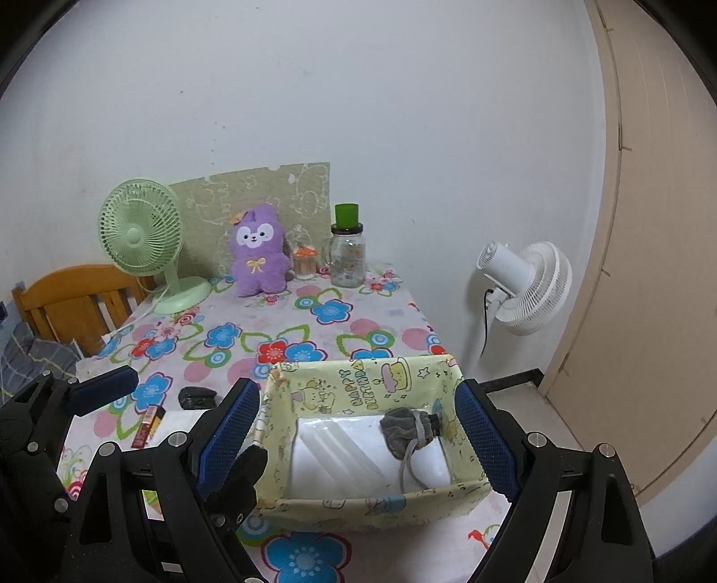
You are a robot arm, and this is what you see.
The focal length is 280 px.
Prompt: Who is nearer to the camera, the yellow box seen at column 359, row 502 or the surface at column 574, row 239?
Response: The yellow box seen at column 359, row 502 sits closer.

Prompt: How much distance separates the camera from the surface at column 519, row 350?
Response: Depth: 42.9 in.

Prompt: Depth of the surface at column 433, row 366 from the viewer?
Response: Depth: 11.3 in.

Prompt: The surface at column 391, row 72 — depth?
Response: Close to 19.9 in.

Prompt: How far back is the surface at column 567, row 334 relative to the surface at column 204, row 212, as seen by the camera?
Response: Approximately 14.3 in.

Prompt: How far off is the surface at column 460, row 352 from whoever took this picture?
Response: Depth: 39.6 in.

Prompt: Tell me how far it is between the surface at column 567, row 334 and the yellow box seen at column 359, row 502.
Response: roughly 50.0 in

